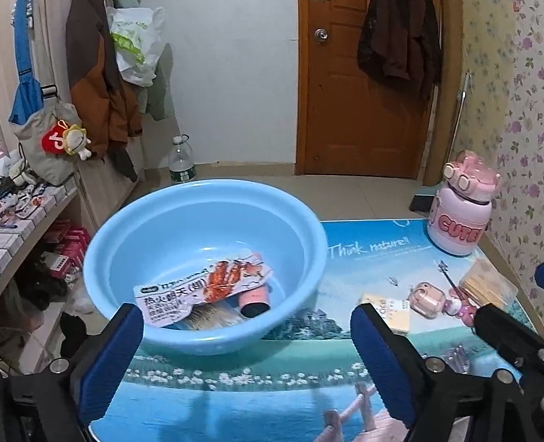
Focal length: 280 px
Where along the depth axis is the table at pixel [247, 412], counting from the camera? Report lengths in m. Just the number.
0.219
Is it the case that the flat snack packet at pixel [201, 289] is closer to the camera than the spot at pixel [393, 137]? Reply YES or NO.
YES
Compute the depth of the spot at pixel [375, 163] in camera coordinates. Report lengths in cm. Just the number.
179.5
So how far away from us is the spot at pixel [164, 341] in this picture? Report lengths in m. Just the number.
0.181
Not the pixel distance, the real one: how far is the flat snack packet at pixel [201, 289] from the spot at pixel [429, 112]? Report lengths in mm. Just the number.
1879
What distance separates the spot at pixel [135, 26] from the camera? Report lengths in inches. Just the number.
33.6
